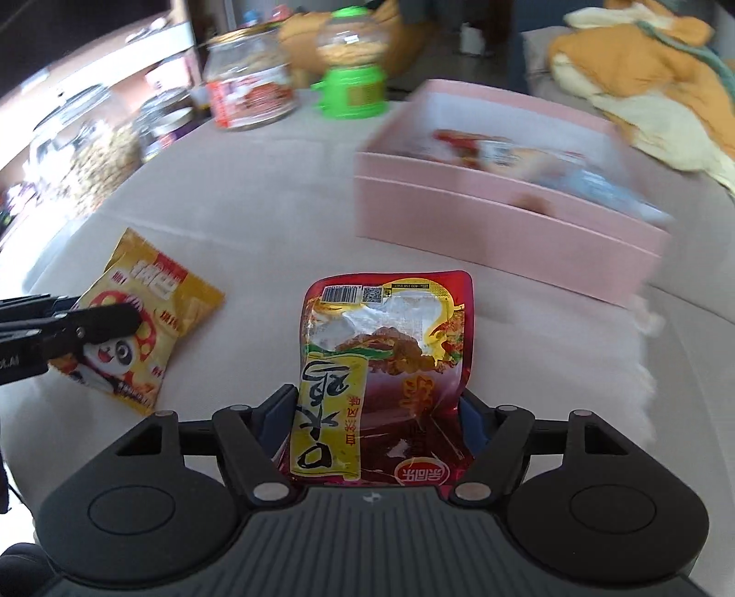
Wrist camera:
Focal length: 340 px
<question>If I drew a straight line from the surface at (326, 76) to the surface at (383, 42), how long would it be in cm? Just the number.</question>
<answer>8.6</answer>
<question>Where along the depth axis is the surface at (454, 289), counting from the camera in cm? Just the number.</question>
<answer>14.5</answer>
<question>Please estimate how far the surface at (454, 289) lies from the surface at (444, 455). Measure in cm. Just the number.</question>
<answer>7.0</answer>
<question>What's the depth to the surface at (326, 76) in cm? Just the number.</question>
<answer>36.3</answer>
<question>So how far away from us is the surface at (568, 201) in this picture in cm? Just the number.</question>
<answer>15.8</answer>
